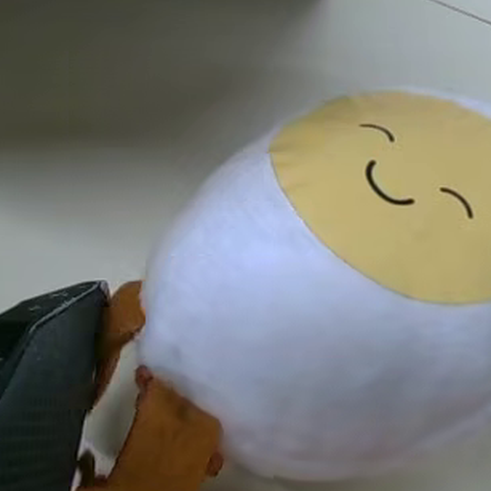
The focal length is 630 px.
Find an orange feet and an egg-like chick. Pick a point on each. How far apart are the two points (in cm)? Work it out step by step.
Orange feet: at (154, 431), depth ≈ 9.1 cm
Egg-like chick: at (362, 296), depth ≈ 9.4 cm
Difference in the image plane ≈ 3.6 cm
Depth difference = 9.4 - 9.1 = 0.3 cm
Straight-line distance = √(difference in the image plane² + depth difference²) = √(3.6² + 0.3²) = 3.6 cm
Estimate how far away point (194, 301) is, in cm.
9.6
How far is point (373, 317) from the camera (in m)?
0.093
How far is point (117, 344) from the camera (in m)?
0.094
